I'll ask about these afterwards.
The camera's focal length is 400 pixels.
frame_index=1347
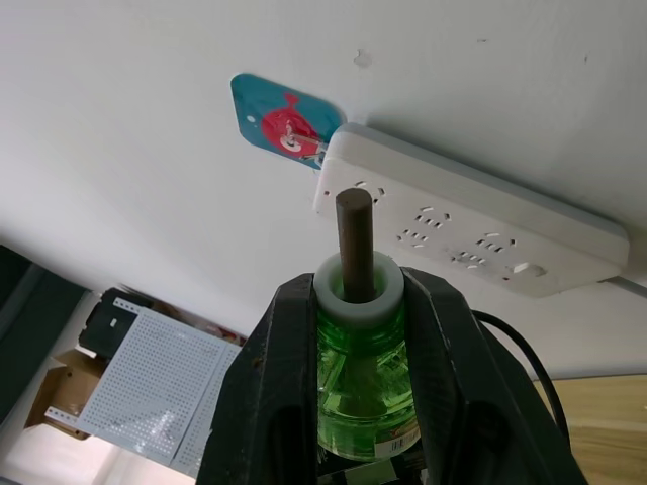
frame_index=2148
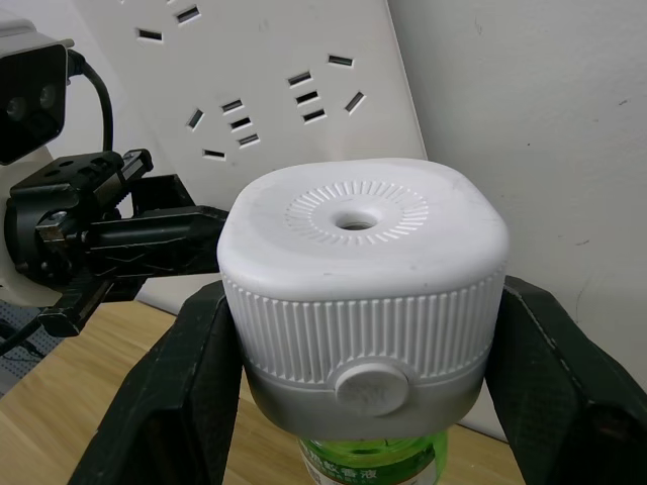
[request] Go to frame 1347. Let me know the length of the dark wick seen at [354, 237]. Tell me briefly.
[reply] About 1.0 inches.
